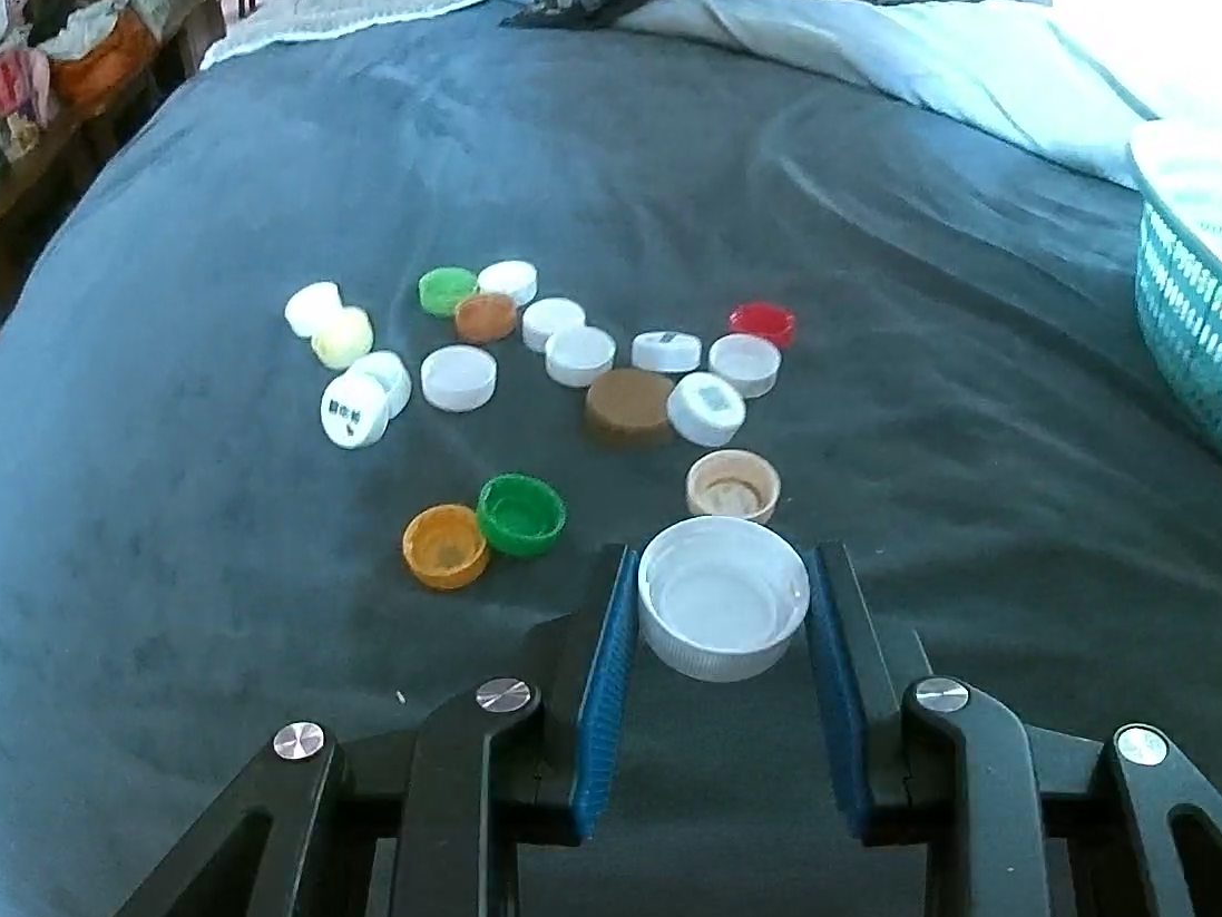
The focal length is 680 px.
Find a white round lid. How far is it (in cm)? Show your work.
Position in the image: (658, 351)
Edge pixels: (631, 347), (701, 357)
Size in the image = sqrt((701 - 631)^2 + (357 - 347)^2) = 71 px
True size ≈ 3.0 cm
Distance = focal length * true size / size in the image = 680 * 3.0 / 71 = 28.7 cm
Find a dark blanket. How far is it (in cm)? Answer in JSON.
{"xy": [145, 567], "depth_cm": 19.6}
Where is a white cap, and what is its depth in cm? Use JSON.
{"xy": [721, 587], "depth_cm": 11.3}
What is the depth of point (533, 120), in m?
0.491
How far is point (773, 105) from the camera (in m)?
0.547
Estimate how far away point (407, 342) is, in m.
0.298
